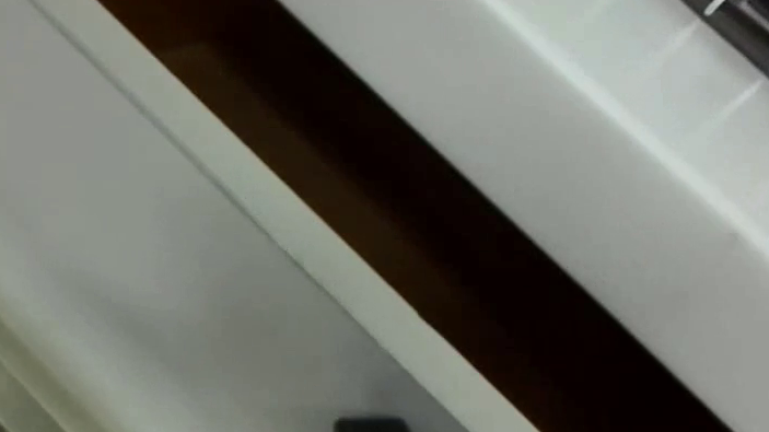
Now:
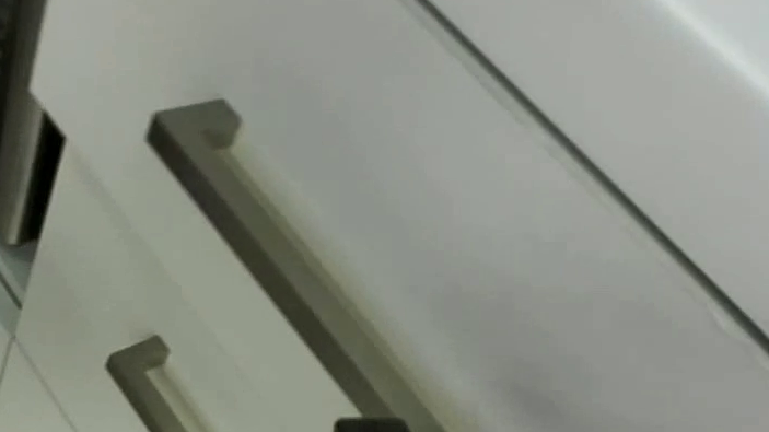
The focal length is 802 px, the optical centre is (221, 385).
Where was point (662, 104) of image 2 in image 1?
[524, 117]
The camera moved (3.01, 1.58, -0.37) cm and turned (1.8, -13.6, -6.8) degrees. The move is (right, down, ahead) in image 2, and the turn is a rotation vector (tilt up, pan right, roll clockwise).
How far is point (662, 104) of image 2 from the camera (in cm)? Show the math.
Same point in image 1: (524, 117)
Lens distortion: small
With the camera's turn undone = (524, 117) rotated by (-1.8, 13.6, 6.8) degrees = (797, 165)
Parallax in x = 797 − 662 = 135 px
Pixels from centre = 797 − 221 = 576 px
Depth = (focal length × move right − pixels from centre × move ahead) ÷ parallax = (802 × 3.01 − 576 × (-0.37)) ÷ 135 = (2414.02 − (-213.12)) ÷ 135 = 2627.14 ÷ 135 = 19.5 cm
